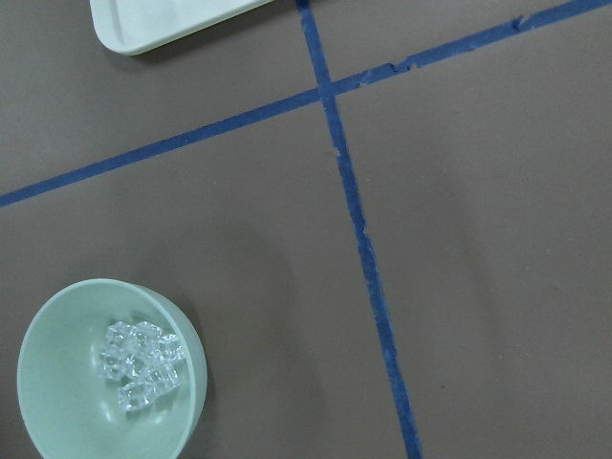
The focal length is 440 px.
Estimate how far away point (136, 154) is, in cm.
35.4
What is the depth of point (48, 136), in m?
0.38
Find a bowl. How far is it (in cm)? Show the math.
Position in the image: (75, 420)
Opposite edges: (17, 369), (206, 369)
Span in the image = 206 - 17 = 189 px
Actual span ~ 13.4 cm
Distance = focal length * actual span / span in the image = 440 * 13.4 / 189 = 31.2 cm
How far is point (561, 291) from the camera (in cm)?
27.3
